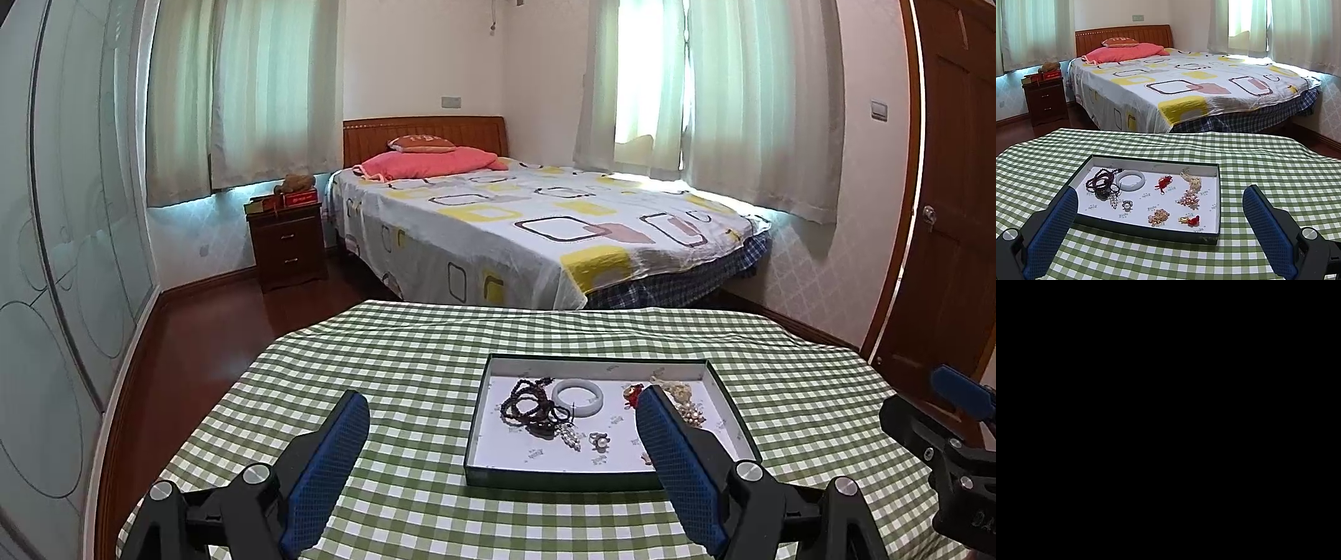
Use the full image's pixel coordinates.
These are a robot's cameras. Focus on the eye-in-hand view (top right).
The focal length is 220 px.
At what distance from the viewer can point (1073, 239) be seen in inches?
14.05

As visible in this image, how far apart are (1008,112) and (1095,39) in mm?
1420

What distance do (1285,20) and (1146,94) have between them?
1.417 meters

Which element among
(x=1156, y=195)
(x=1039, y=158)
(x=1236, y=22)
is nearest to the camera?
(x=1156, y=195)

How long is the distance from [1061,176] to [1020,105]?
7.603ft

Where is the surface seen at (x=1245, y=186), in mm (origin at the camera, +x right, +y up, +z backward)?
(178, -109, -488)

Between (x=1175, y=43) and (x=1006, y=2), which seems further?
(x=1175, y=43)

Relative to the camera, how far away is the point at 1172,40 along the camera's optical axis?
2986mm

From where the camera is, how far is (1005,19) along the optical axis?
1.647 m

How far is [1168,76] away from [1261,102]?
1.772 ft

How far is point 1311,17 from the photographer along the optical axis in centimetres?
122.0

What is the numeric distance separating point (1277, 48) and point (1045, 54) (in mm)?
2426

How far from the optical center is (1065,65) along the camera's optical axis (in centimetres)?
231.4

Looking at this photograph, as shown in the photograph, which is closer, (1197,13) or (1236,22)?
(1236,22)

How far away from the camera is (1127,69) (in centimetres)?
158.8

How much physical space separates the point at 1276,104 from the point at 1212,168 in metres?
0.893

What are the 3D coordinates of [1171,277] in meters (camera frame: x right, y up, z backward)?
(0.006, -0.215, -0.296)

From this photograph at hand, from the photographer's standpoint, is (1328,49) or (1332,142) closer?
(1328,49)

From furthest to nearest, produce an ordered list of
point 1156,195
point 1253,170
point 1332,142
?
1. point 1332,142
2. point 1253,170
3. point 1156,195

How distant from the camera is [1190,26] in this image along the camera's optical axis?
257.1 cm

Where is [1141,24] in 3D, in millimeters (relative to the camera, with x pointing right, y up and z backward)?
(-362, 1577, -2731)

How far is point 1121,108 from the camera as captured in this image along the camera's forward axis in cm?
107.5

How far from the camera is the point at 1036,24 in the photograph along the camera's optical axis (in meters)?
1.933
